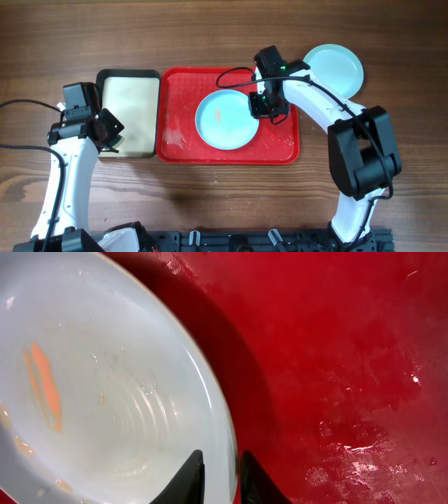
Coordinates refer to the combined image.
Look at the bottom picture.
**i need the depth for the plate seen at (105, 398)
Use inches. Round it. Number only.**
5

**Determine the distance from the plate seen at (105, 398) to the surface at (200, 280). Use inches. Round it. Number only.**
3

**How far from the camera would you say the tray floor seen at (336, 357) is? Use inches. Round it. Number only.**
4

